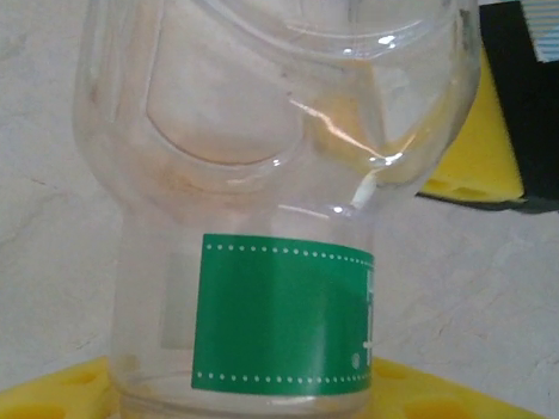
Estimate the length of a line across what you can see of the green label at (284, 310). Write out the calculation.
Physical span ~ 1.9 cm
Edges: (280, 396), (289, 239)
Span in the image = sqrt((289 - 280)**2 + (396 - 239)**2) = 157 px
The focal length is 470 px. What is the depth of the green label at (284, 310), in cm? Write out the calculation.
Distance = focal length * physical span / span in the image = 470 * 1.9 / 157 = 5.7 cm
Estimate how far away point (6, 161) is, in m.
0.32
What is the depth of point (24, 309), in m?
0.28
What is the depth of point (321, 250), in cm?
5.9
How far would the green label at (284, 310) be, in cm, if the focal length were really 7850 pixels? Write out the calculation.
Distance = focal length * physical span / span in the image = 7850 * 1.9 / 157 = 95.0 cm
